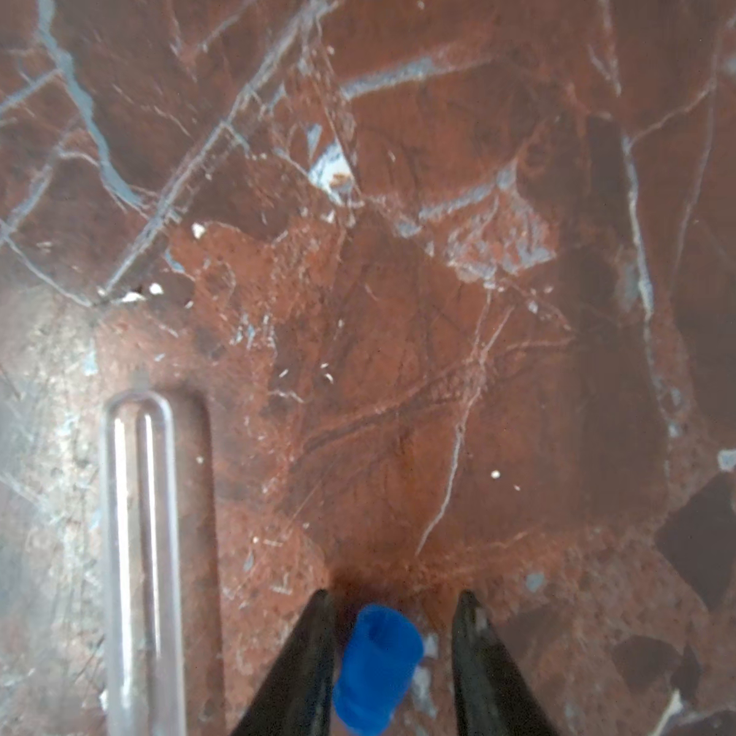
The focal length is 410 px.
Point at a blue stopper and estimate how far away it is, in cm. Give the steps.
Position in the image: (384, 650)
Opposite edges: (343, 660), (409, 685)
Size in pixels = sqrt((409 - 343)**2 + (685 - 660)**2) = 71 px
Real size ~ 1.5 cm
Distance from the camera = focal length * real size / size in pixels = 410 * 1.5 / 71 = 8.7 cm
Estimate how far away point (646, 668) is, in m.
0.107
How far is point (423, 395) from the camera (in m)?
0.099
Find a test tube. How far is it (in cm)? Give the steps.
Position in the image: (139, 479)
Opposite edges: (103, 565), (178, 562)
Size in pixels = sqrt((178 - 103)**2 + (565 - 562)**2) = 75 px
Real size ~ 1.7 cm
Distance from the camera = focal length * real size / size in pixels = 410 * 1.7 / 75 = 9.3 cm
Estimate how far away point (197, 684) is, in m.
0.096
